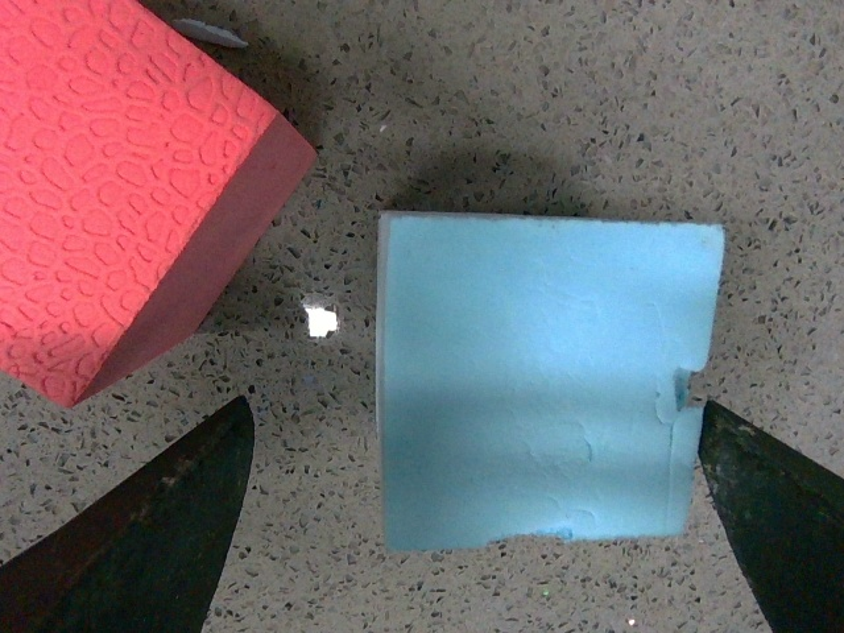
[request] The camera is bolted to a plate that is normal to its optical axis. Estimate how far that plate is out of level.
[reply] About 12°.
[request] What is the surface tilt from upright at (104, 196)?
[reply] About 87°.
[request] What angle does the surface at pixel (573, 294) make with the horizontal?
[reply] About 2°.
